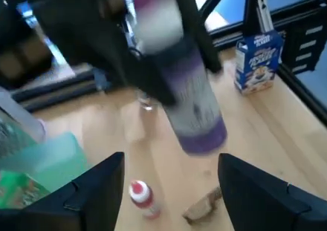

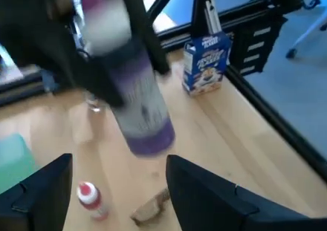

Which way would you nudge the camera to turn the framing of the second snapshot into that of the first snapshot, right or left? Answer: left
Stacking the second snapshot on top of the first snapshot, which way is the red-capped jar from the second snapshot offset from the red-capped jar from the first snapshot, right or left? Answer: left
